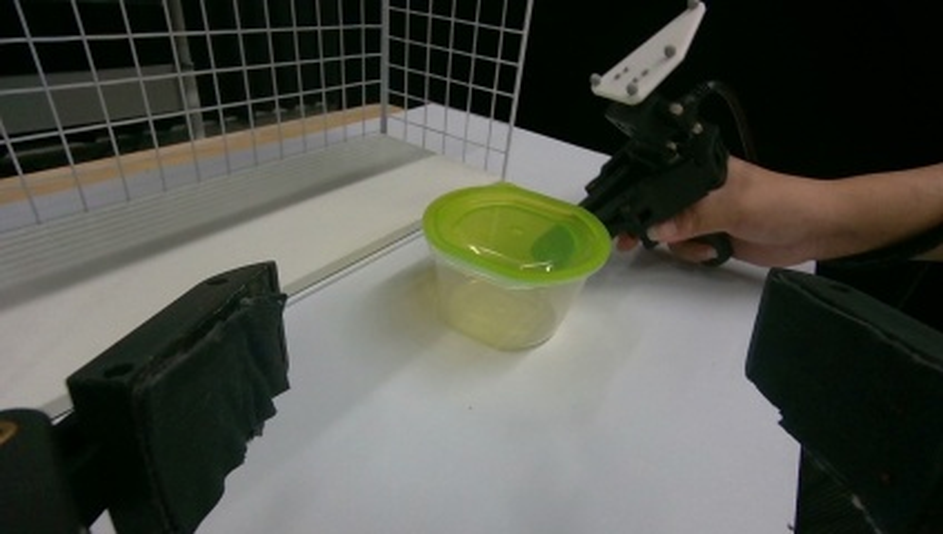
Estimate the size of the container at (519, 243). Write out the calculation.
Real size: about 8.5 cm
Opposite edges: (427, 240), (579, 291)
Apparent size = sqrt((579 - 427)^2 + (291 - 240)^2) = 160 px
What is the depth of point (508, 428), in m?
0.227
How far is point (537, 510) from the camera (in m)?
0.193
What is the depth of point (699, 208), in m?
0.317
